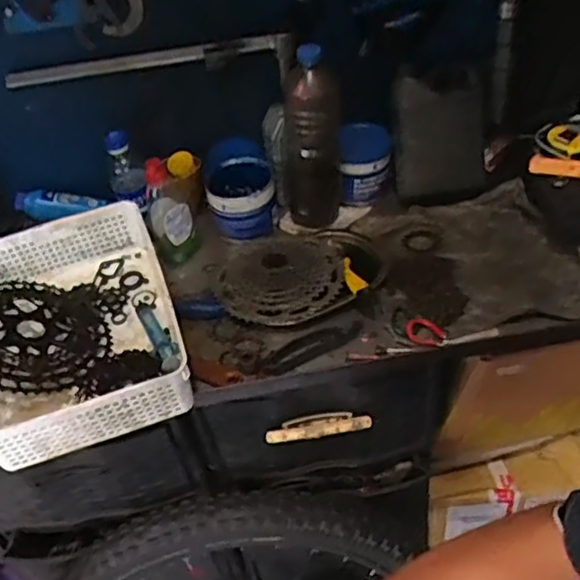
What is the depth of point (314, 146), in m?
0.871
